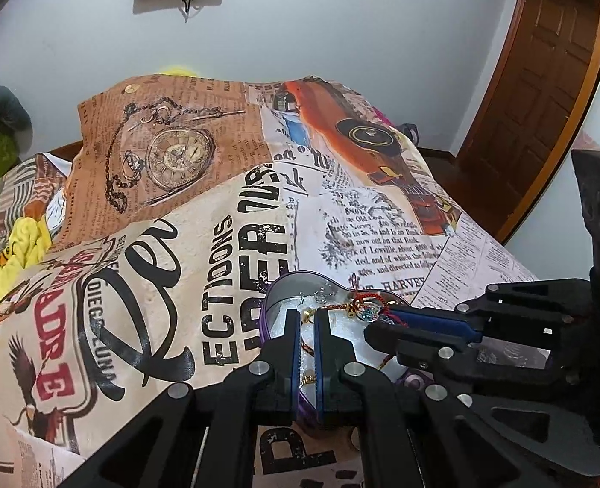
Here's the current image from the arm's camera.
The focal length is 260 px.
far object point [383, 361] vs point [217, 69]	Point [217, 69].
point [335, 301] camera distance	0.168m.
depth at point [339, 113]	0.596m.
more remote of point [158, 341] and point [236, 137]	Point [236, 137].
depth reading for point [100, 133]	0.356m.
